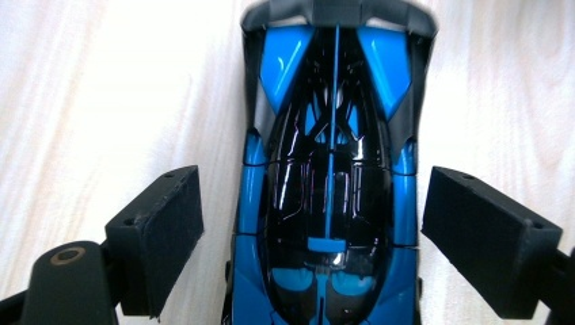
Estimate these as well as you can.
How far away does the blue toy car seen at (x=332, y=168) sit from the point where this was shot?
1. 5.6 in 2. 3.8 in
2.
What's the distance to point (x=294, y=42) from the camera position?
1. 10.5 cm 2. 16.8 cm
1.
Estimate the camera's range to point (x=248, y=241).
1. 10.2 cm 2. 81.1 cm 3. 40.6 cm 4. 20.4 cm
1.
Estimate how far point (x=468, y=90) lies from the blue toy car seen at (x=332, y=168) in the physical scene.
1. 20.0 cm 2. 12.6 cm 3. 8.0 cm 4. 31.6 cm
3.
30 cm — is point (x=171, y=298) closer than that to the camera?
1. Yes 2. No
1.
